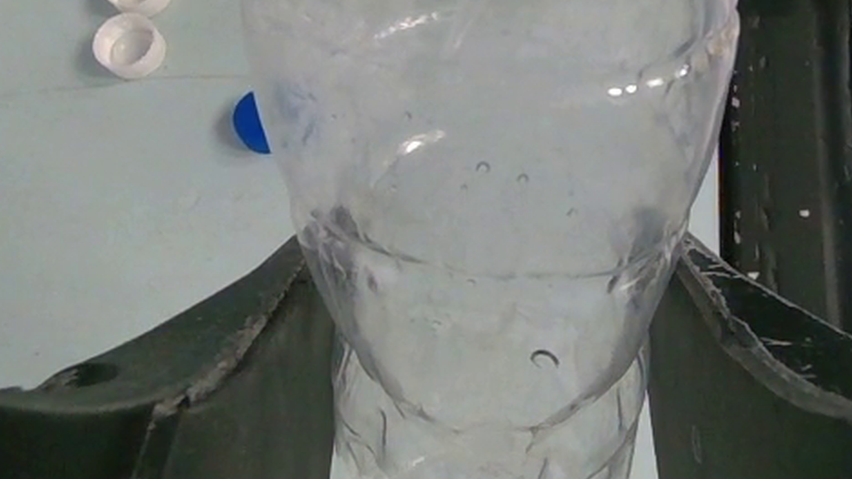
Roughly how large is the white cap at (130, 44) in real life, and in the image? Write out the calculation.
Real span ≈ 3.1 cm
Opposite edges: (107, 68), (152, 23)
Apparent span = √((152 - 107)² + (68 - 23)²) = 64 px
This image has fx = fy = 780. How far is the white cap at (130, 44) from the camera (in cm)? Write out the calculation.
Depth = focal length × real span / apparent span = 780 × 3.1 / 64 = 37.8 cm
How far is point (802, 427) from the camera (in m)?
0.068
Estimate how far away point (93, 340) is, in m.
0.341
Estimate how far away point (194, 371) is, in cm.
7.4
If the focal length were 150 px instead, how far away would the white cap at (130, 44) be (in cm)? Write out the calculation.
Depth = focal length × real span / apparent span = 150 × 3.1 / 64 = 7.3 cm
